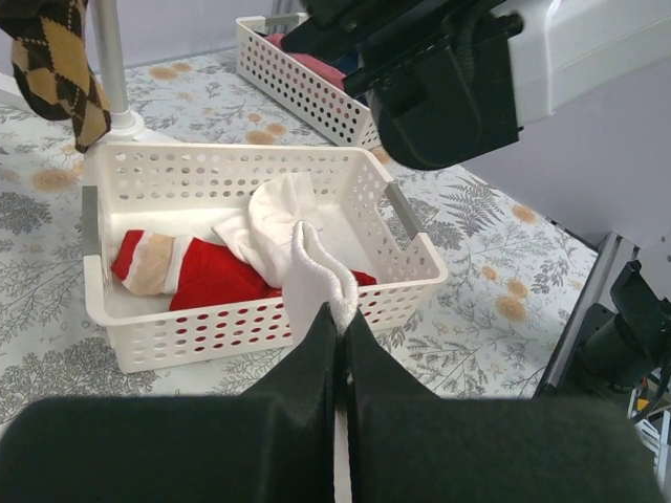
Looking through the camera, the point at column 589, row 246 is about 70.8 centimeters away.
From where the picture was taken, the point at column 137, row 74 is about 68.0 centimeters away.
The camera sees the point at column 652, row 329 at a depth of 39.1 centimeters.
